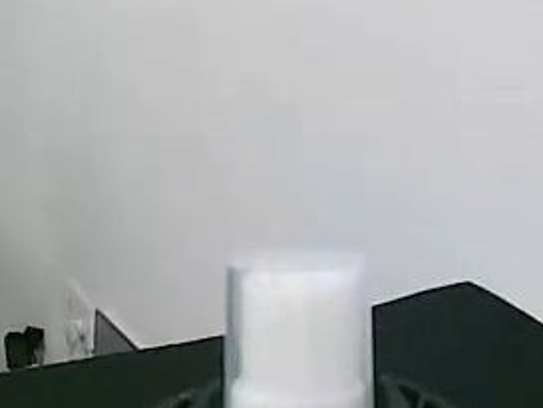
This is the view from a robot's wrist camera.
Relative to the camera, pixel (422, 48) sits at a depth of 67.6 centimetres.
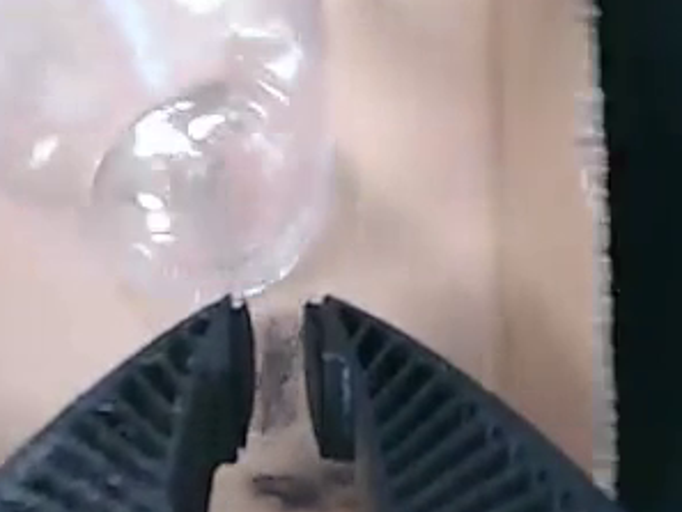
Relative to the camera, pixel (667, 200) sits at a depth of 17.3 centimetres.
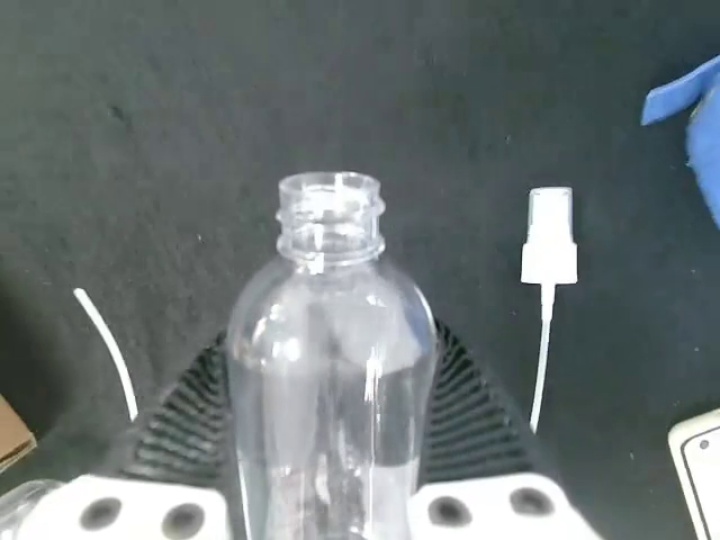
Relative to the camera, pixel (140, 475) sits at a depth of 8.4 centimetres.
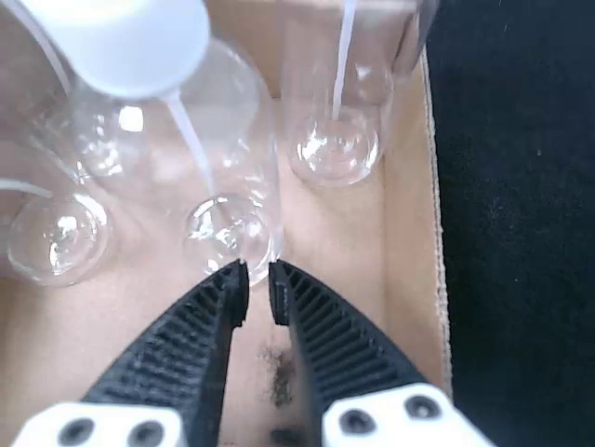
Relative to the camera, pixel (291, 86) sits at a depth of 16.7 centimetres.
